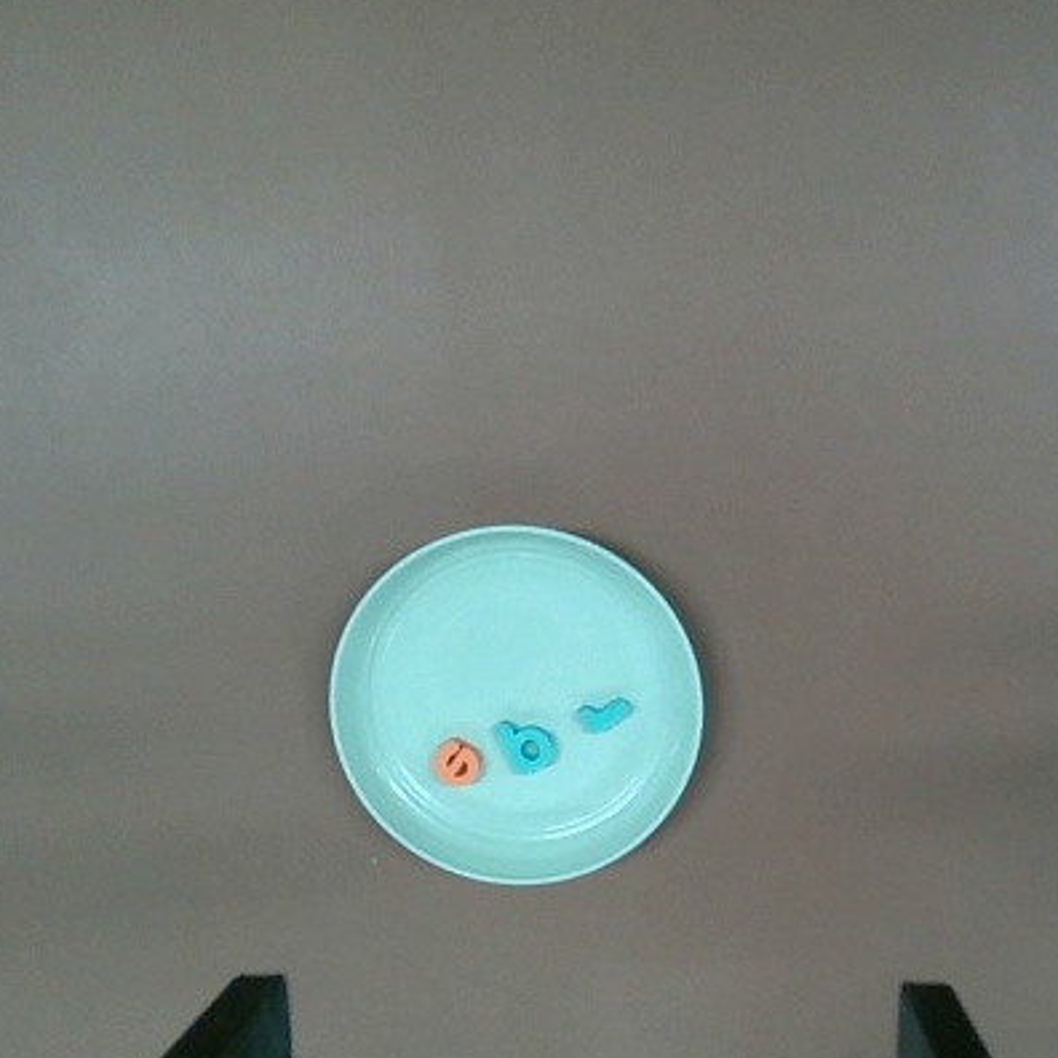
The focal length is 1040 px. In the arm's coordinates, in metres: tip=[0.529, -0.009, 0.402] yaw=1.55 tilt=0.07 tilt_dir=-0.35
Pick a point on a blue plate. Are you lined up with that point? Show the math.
Blue plate: pixel (514, 698)
Going straight down, the gripper lands at: (659, 610)
Gap right in the image ≈ -0.081 m
Gap up in the image ≈ -0.051 m
Image right, in the arm's axes = (cos(yaw), sin(yaw)) = (cos(1.55), sin(1.55)) = (0.021, 1.000)
Image up, in the arm's axes = (-sin(yaw), cos(yaw)) = (-1.000, 0.021)
Move = gap right × image right + gap up × image up = -0.081 × (0.021, 1.000) + (-0.051) × (-1.000, 0.021) = (0.049, -0.082) m
Goal = tip + move = (0.529, -0.009) + (0.049, -0.082) = (0.578, -0.091) m
Length of the move = √(0.049² + (-0.082)²) = 0.096 m
Lined up (within 0.02 m)? 0.096 ≥ 0.02, so no
